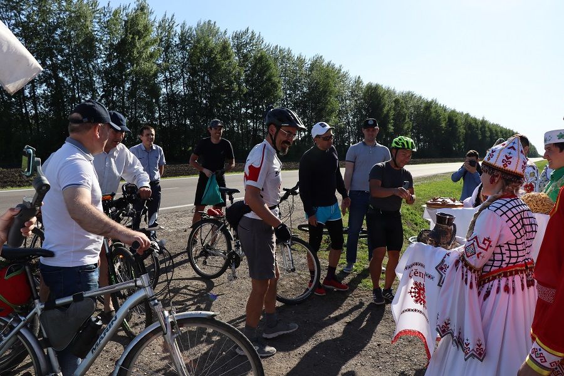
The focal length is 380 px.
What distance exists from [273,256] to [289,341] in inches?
39.2

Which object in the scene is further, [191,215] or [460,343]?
[191,215]

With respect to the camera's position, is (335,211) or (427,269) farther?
(335,211)

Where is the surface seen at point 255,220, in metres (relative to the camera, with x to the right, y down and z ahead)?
(-0.24, 0.30, 3.51)

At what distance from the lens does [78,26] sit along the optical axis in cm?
3209

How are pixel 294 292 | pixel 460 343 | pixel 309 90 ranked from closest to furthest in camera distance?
pixel 460 343 → pixel 294 292 → pixel 309 90

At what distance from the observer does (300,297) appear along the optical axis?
4.81 meters

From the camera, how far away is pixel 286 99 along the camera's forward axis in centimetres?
5694

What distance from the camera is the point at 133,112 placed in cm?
3675

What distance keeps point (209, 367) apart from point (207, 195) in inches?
142

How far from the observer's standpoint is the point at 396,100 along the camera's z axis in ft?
253

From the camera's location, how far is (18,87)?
3.03 metres

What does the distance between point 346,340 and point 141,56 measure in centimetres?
3696

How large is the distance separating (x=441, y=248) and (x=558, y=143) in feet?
6.40

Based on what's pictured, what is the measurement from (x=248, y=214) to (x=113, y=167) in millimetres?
1997

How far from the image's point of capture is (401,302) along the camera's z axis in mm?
3270

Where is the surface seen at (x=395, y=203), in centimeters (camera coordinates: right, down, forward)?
(145, 20, 486)

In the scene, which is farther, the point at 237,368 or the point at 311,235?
the point at 311,235

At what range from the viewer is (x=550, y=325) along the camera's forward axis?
1.43 m

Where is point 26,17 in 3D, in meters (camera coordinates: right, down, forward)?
(-20.22, -13.52, 30.20)

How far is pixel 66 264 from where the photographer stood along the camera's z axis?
251 centimetres

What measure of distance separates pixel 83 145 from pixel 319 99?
55.9 metres

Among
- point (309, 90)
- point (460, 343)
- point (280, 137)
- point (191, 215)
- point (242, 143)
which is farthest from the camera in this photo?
point (309, 90)
